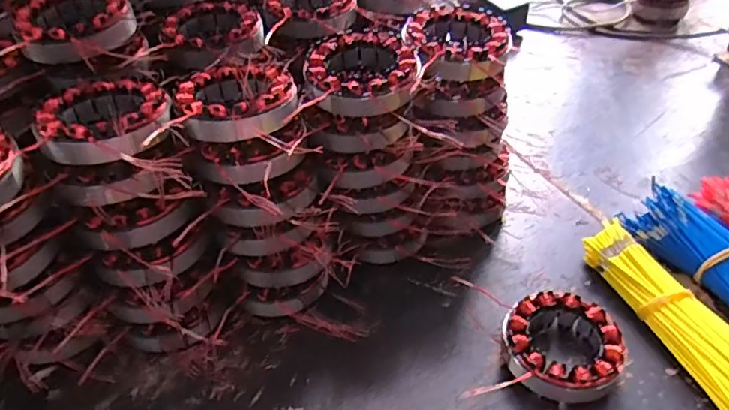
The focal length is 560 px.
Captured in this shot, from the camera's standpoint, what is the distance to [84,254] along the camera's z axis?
397 mm

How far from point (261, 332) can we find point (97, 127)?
0.661 feet

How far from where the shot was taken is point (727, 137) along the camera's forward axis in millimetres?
678

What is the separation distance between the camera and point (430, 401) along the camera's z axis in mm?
409

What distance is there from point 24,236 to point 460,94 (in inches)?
13.17

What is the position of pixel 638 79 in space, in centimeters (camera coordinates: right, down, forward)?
(39.6, -18.2, 80.6)

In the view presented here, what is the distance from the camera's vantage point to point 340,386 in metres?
0.42

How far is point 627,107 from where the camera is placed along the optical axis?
729 millimetres

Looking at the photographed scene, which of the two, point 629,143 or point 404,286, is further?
point 629,143

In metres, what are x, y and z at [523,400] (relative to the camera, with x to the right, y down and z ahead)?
(0.116, 0.143, 0.408)

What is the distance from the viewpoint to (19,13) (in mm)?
427

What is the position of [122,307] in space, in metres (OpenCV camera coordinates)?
(-0.180, 0.076, 0.415)

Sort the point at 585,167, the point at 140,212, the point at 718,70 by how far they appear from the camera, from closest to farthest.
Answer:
1. the point at 140,212
2. the point at 585,167
3. the point at 718,70

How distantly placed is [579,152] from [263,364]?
424mm

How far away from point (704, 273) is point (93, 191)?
487 millimetres

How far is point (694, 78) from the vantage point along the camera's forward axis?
809mm

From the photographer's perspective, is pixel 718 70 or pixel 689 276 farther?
pixel 718 70

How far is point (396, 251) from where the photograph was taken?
1.652ft

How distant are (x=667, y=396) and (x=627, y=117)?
405 mm

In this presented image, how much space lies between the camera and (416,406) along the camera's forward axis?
1.330 ft

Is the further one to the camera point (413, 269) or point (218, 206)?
point (413, 269)

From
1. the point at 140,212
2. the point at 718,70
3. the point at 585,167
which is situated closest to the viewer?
the point at 140,212

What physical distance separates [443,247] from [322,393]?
0.18m
